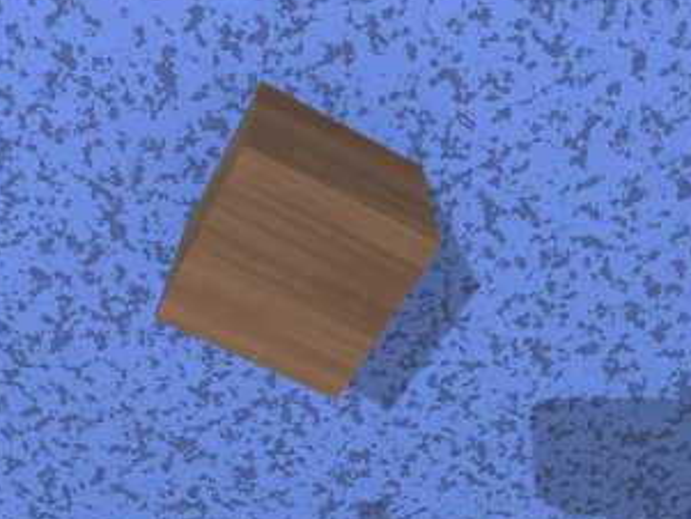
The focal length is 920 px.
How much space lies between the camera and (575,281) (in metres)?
0.249

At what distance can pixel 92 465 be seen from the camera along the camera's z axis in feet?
0.902

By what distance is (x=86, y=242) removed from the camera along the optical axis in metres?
0.242

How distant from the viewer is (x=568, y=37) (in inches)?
8.64

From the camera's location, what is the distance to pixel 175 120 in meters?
0.227

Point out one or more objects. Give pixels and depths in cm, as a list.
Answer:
- cube (299, 244): 19.3 cm

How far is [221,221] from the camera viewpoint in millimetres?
190
